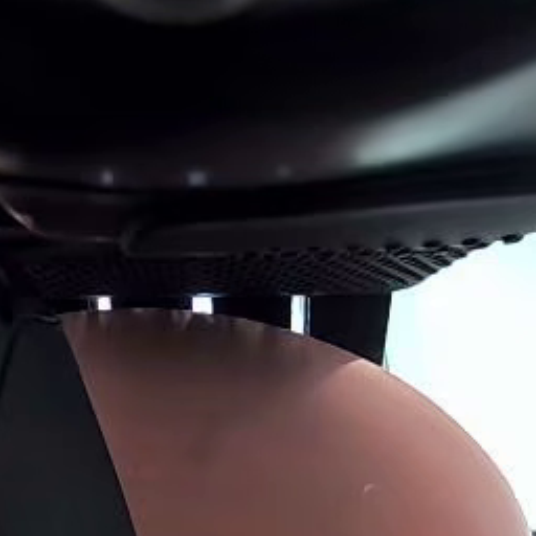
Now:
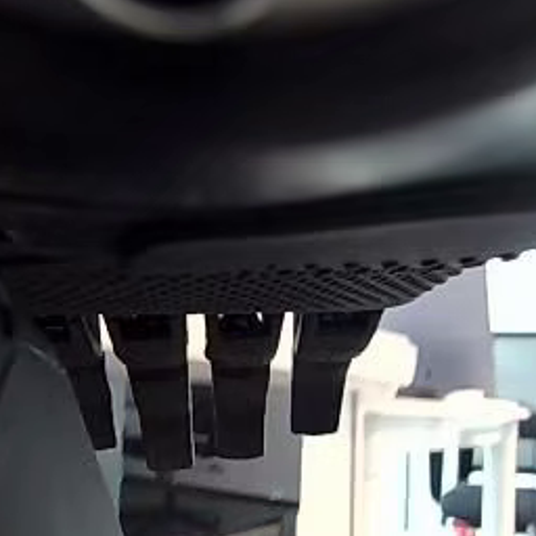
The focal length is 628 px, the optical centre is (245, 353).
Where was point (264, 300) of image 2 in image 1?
on the gripper
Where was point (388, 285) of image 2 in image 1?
on the gripper
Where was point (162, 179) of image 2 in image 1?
on the gripper
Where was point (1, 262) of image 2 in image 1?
on the gripper
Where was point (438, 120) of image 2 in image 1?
on the gripper
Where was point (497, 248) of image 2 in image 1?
on the gripper
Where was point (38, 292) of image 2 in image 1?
on the gripper
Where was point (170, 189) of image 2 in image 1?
on the gripper
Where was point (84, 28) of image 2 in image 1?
on the gripper
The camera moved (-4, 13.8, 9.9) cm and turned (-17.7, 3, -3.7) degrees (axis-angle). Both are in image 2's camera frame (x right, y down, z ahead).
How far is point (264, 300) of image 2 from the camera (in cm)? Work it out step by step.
Match in image 1: it moves with the camera, so can't triangulate
Estimated depth ≈ 10.0 cm
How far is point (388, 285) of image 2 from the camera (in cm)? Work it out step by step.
Match in image 1: it moves with the camera, so can't triangulate
Estimated depth ≈ 9.6 cm
